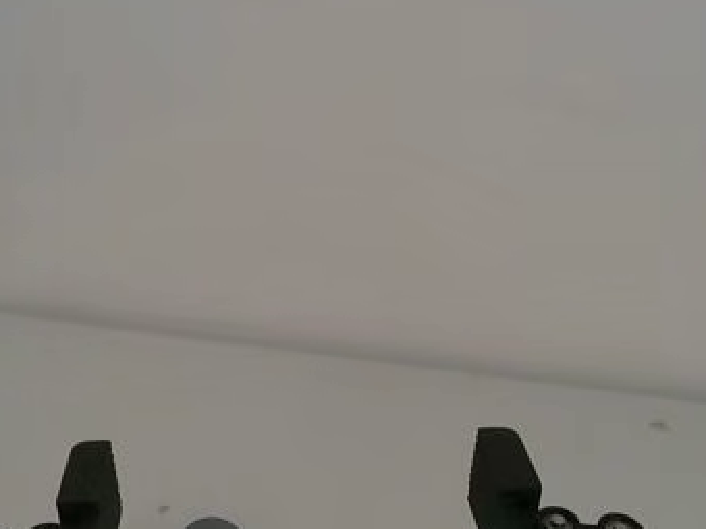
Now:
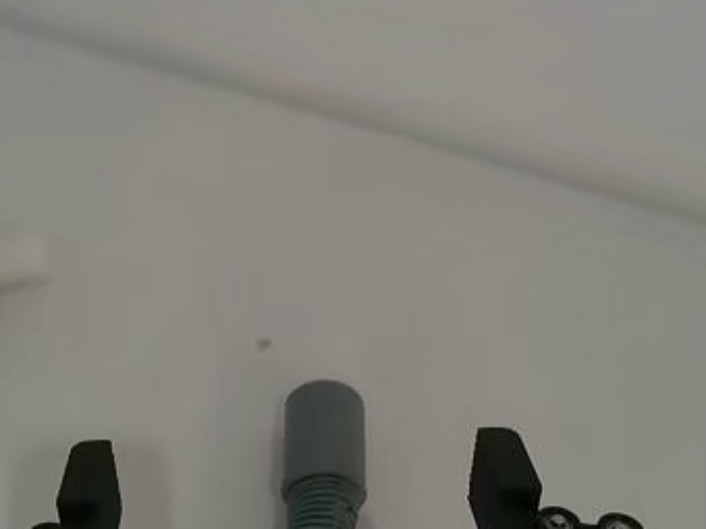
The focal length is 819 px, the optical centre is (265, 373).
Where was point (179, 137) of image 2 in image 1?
[87, 364]
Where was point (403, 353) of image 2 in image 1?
[286, 508]
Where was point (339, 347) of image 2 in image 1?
[231, 510]
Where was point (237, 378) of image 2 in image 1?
out of view
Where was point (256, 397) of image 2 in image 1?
out of view
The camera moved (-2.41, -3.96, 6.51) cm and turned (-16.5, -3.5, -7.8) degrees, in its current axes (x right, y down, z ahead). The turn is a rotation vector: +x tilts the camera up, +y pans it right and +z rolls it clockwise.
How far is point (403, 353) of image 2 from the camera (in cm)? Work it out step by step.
Match in image 1: (286, 508)
Lens distortion: small
Corrected for the turn = (286, 508) rotated by (16.5, 3.5, 7.8) degrees = (334, 276)
Disparity in y = 276 - 353 = -77 px
Pixels from centre = 276 - 373 = -97 px
Depth = (focal length * move down - pixels from centre * move ahead) / disparity = (819 * (-3.96) - (-97) * 6.51) / (-77) = (-3243.24 - (-631.47)) / (-77) = -2611.77 / (-77) = 33.9 cm
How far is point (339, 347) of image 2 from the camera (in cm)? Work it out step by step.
Match in image 1: (231, 510)
Lens distortion: small
Corrected for the turn = (231, 510) rotated by (16.5, 3.5, 7.8) degrees = (279, 271)
Disparity in y = 271 - 347 = -76 px
Pixels from centre = 271 - 373 = -102 px
Depth = (focal length * move down - pixels from centre * move ahead) / disparity = (819 * (-3.96) - (-102) * 6.51) / (-76) = (-3243.24 - (-664.02)) / (-76) = -2579.22 / (-76) = 33.9 cm
